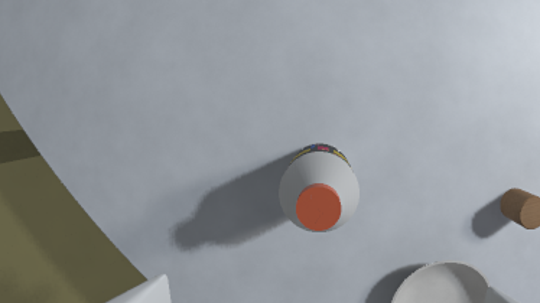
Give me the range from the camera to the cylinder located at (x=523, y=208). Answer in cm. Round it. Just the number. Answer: 33
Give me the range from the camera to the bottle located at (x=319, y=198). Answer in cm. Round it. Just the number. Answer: 25
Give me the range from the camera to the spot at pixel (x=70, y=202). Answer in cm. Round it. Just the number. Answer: 136
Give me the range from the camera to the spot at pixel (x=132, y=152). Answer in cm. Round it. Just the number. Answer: 43
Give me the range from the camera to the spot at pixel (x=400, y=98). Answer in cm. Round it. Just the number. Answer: 39
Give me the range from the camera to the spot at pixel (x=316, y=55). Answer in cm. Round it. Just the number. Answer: 40
